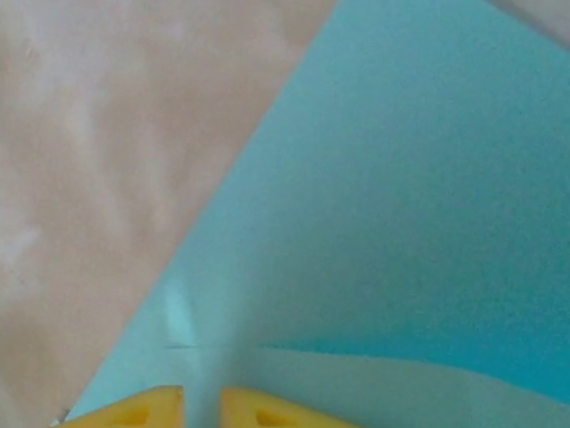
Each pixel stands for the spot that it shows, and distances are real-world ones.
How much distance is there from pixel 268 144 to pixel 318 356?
3.1 centimetres

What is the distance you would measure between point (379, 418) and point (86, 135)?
0.219 feet

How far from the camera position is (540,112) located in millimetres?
70

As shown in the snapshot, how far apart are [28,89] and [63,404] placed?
6.2 cm

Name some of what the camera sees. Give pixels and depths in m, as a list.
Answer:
- sheet [454,260]: 0.076 m

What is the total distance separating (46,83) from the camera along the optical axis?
0.108m

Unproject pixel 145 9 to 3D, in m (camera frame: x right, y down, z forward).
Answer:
(-0.023, -0.033, 0.095)

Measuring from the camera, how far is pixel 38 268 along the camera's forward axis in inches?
4.51

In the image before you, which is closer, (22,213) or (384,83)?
(384,83)

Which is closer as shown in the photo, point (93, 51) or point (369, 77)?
point (369, 77)

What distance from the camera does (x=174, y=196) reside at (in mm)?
96

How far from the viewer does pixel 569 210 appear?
70 mm

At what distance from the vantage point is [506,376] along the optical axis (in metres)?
0.075

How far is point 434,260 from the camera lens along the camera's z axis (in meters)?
0.077

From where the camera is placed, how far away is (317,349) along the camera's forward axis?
0.283 feet

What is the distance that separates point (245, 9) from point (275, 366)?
52 mm

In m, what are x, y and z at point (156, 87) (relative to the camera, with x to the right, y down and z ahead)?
(-0.021, -0.020, 0.095)

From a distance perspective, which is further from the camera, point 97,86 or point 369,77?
point 97,86
